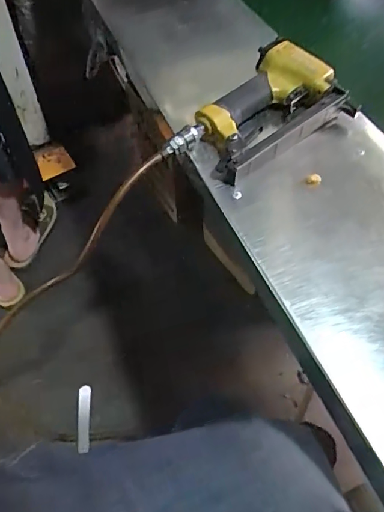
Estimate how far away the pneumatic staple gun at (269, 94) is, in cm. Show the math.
Edges: (212, 176), (348, 93)
Actual size: about 18.8 cm
Size in pixels = sqrt((348 - 212)^2 + (176 - 93)^2) = 159 px
Focal length: about 460 px
Distance from the camera = focal length * actual size / size in pixels = 460 * 18.8 / 159 = 54.4 cm
